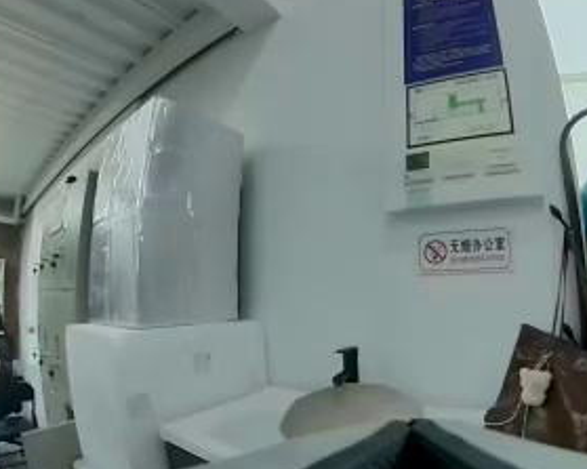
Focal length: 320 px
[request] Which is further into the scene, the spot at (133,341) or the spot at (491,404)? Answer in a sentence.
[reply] Comparing the spot at (133,341) with the spot at (491,404), the object at greater depth is the spot at (133,341).
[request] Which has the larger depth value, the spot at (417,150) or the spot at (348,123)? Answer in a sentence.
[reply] Between the spot at (417,150) and the spot at (348,123), the object deeper in the scene is the spot at (348,123).
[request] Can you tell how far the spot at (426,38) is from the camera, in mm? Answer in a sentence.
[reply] The picture puts the spot at (426,38) at a depth of 891 millimetres.
